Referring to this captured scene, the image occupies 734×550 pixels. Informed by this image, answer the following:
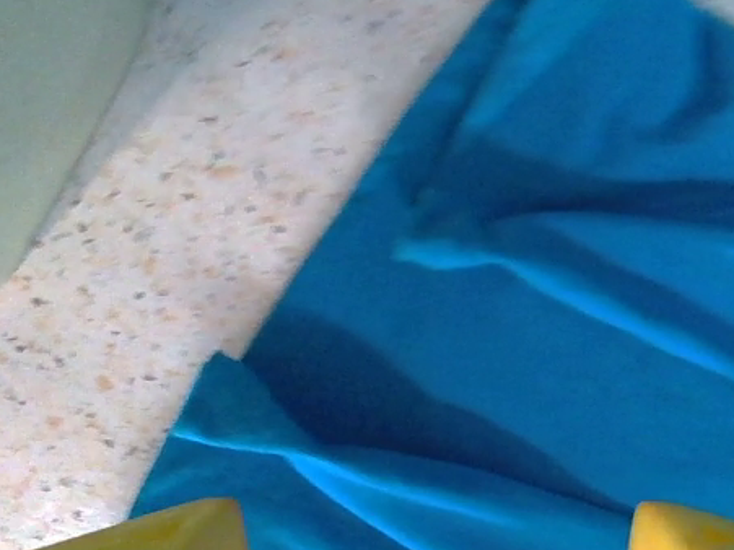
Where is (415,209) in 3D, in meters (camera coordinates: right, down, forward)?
(0.014, -0.019, 0.183)

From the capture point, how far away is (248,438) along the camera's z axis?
0.534ft

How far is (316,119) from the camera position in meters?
0.186

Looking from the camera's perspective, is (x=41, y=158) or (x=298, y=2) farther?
(x=298, y=2)

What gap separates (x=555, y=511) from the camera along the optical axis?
0.623 ft

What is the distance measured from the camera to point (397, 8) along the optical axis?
185mm

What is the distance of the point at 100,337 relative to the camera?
18.6 cm

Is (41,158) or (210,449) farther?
(210,449)

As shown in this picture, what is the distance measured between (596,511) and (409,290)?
0.092m

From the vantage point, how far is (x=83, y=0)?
146mm

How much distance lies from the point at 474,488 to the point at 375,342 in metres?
0.052

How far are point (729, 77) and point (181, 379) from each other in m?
0.189

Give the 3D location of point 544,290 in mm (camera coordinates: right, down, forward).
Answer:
(52, 5, 182)

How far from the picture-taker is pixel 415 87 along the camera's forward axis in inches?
7.35

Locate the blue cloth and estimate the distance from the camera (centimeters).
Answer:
(589, 337), 18.8 centimeters

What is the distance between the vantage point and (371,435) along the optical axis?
188mm

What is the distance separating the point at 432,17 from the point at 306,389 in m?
0.114
